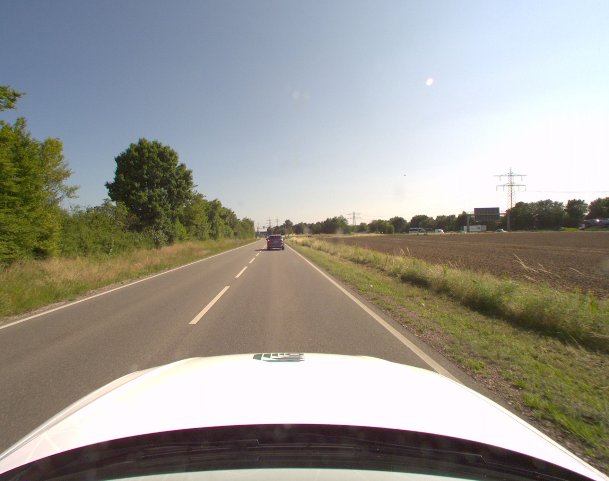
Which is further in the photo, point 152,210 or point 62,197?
point 152,210

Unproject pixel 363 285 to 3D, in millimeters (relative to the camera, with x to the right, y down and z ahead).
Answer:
(1649, 1304, 9402)

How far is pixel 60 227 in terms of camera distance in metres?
11.5

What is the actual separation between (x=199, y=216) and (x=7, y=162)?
88.8ft

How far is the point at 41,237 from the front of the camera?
37.0ft

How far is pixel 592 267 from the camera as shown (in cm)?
1661

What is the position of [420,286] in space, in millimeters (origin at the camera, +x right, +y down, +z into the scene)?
(3360, 1344, 9649)

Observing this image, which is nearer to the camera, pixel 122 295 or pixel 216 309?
pixel 216 309

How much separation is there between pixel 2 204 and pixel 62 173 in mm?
3595

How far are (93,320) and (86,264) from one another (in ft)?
31.2

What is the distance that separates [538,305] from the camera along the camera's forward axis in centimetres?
594

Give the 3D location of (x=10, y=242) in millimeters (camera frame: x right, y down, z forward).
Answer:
(-9365, 74, 8967)

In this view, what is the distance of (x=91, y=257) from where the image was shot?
13976 mm

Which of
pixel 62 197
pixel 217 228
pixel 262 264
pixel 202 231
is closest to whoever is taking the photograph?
pixel 62 197

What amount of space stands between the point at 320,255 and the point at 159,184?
1396 centimetres

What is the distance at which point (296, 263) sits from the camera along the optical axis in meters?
16.4

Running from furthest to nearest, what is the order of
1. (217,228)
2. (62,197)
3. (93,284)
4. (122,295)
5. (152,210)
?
(217,228) > (152,210) > (62,197) > (93,284) > (122,295)

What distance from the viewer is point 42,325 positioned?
16.6 feet

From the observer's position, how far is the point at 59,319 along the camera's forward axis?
546 cm

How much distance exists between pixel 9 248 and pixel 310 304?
382 inches

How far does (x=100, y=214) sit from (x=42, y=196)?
650 cm

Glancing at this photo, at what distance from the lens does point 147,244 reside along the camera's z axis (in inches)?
813

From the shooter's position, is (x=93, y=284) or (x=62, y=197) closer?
(x=93, y=284)
